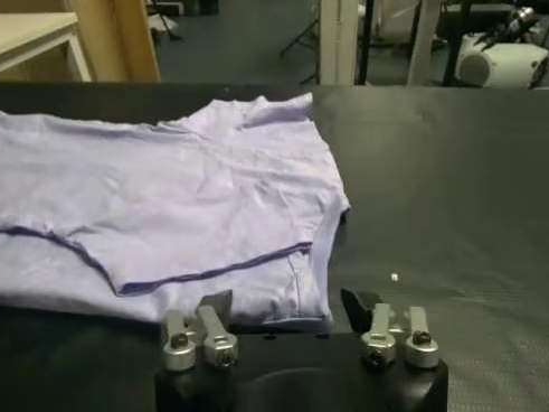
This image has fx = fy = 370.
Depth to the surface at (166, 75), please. 296.7 centimeters.
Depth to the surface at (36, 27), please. 102.8 centimeters.
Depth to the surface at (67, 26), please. 111.6 centimeters.
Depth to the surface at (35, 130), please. 46.9 centimeters.
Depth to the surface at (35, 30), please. 100.6 centimeters.
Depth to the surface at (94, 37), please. 198.4 centimeters.
